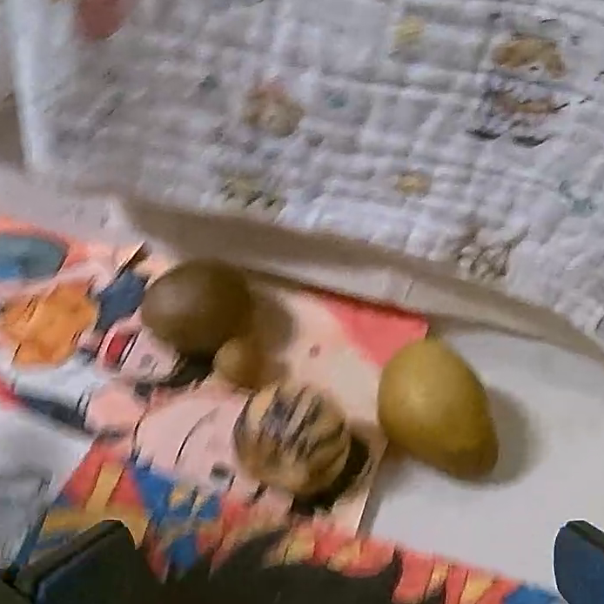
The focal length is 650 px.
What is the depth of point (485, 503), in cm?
31.5
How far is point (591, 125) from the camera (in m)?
0.265
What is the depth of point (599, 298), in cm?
30.9
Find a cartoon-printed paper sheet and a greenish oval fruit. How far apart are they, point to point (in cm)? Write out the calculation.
Cartoon-printed paper sheet: at (7, 328), depth: about 38.1 cm
Greenish oval fruit: at (438, 409), depth: about 30.3 cm
Gap in the image plane: about 26.5 cm
Depth gap = 38.1 - 30.3 = 7.8 cm
Distance = sqrt(gap in the image plane^2 + depth gap^2) = sqrt(26.5^2 + 7.8^2) = 27.6 cm
